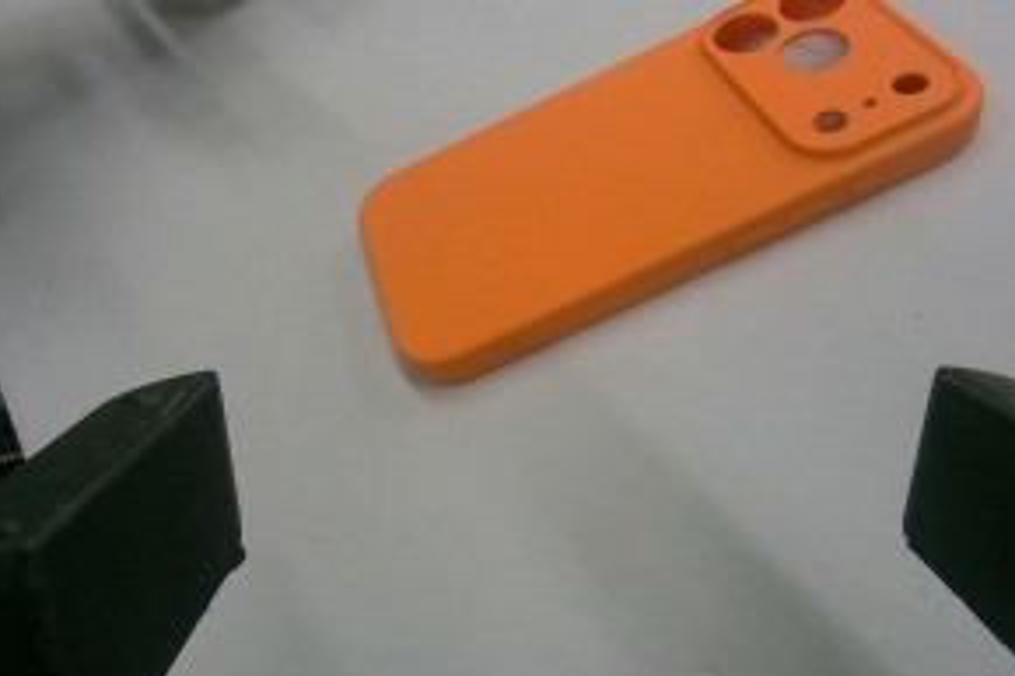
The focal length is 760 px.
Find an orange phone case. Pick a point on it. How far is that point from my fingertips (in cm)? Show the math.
Where the fingertips would meet: pixel (576, 464), depth ≈ 11.2 cm
Orange phone case: pixel (705, 148), depth ≈ 18.9 cm
Ahead = object depth − fingertip depth = 18.9 − 11.2 = 7.7 cm
Right of the fingertips ≈ 3.8 cm
Down from the fingertips ≈ -7.4 cm
Distance = √(ahead² + right² + down²) = √(7.7² + 3.8² + (-7.4)²) = 11.3 cm
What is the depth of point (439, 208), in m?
0.208
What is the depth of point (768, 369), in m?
0.166
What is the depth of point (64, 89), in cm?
34.0
